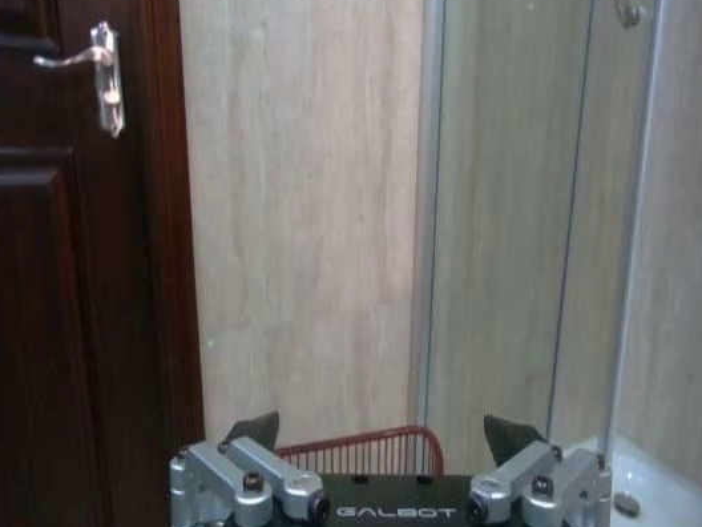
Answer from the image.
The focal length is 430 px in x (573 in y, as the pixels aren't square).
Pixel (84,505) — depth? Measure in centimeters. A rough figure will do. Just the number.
86
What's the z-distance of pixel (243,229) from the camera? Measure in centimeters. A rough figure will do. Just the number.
82
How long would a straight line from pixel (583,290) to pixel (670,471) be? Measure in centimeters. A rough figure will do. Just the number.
89
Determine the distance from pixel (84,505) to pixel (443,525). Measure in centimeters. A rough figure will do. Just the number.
97
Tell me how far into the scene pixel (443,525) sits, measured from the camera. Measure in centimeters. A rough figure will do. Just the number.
12
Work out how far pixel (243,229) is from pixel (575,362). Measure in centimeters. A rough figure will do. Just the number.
60
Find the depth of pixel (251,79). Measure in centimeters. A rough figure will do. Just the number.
80
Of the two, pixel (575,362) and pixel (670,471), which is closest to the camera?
pixel (575,362)
